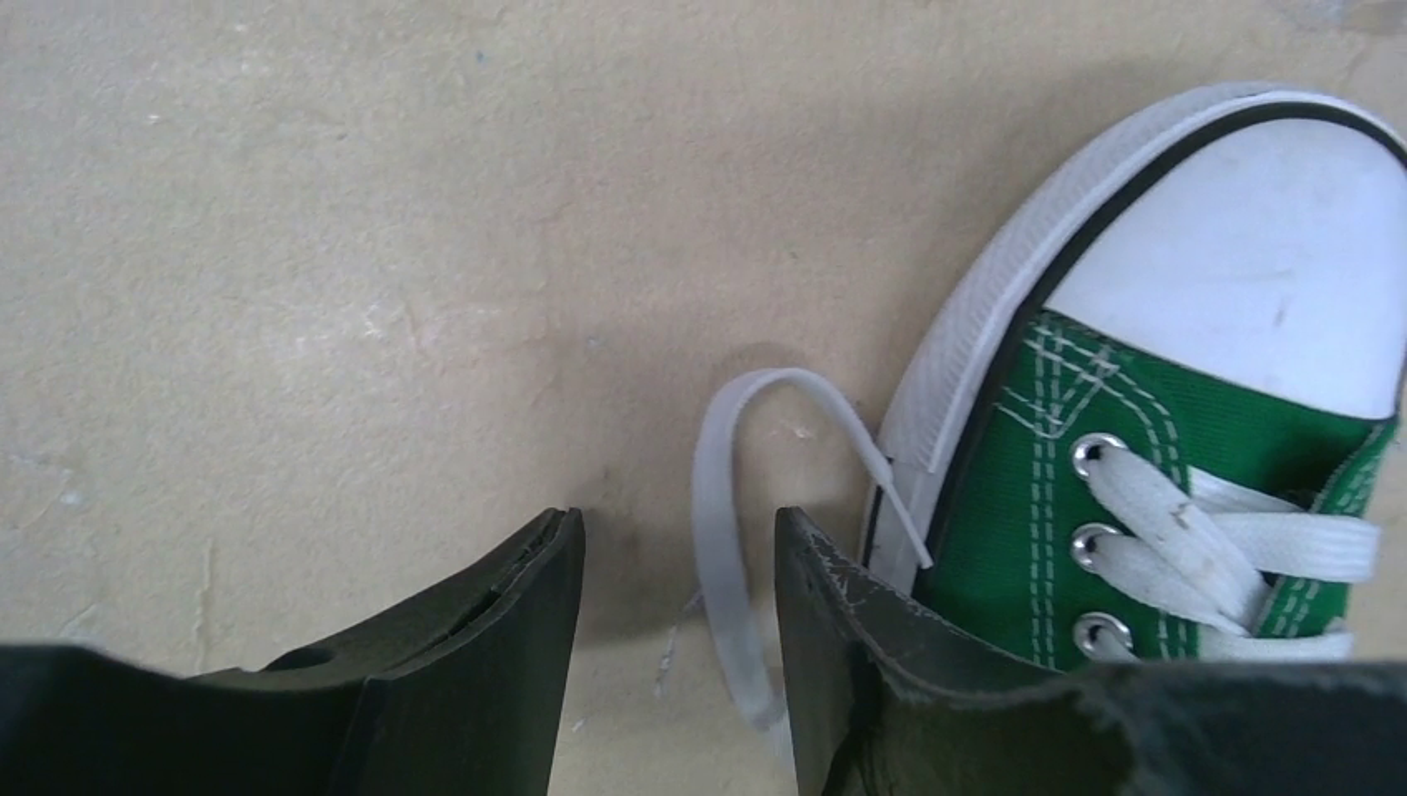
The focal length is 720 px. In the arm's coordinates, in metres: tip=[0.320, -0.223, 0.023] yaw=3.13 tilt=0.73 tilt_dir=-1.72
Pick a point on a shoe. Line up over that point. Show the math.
Shoe: at (1140, 422)
Where the gripper would land: (674, 514)
Gap right in the picture ≈ 0.078 m
Gap up in the picture ≈ 0.026 m
Picture right, in the arm's axes = (cos(yaw), sin(yaw)) = (cos(3.13), sin(3.13)) = (-1.000, 0.012)
Picture up, in the arm's axes = (-sin(yaw), cos(yaw)) = (-0.012, -1.000)
Move = gap right × picture right + gap up × picture up = 0.078 × (-1.000, 0.012) + 0.026 × (-0.012, -1.000) = (-0.078, -0.025) m
Target = tip + move = (0.320, -0.223) + (-0.078, -0.025) = (0.242, -0.248) m
Length of the move = √((-0.078)² + (-0.025)²) = 0.082 m
Lined up already (within 0.02 m)? 0.082 ≥ 0.02, so no
